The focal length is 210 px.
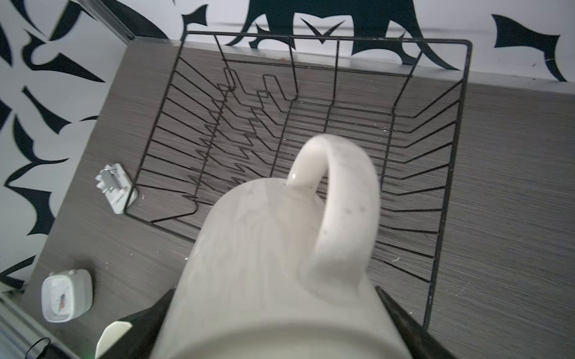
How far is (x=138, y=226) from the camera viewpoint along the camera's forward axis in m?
0.452

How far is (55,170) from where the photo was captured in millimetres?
537

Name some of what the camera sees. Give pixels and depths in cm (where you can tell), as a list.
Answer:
- rack (312, 120): 42.1 cm
- white mug (273, 265)

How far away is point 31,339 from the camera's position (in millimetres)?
444

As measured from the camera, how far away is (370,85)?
0.416 m

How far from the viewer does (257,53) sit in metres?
0.501

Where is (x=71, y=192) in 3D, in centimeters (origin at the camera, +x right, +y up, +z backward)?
(-56.6, -3.2, -50.9)

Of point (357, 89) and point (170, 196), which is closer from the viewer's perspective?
point (357, 89)

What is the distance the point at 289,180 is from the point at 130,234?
520 millimetres

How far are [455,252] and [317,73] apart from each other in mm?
384

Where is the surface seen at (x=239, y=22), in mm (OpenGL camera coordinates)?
(-108, 328, -457)

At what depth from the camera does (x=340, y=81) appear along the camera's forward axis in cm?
42.7

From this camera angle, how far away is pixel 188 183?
1.470ft

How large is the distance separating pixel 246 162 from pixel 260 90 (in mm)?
152

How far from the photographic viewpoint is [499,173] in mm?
349

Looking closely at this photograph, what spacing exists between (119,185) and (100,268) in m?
0.183

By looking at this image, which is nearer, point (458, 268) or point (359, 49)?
point (458, 268)

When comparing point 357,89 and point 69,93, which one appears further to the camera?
point 69,93
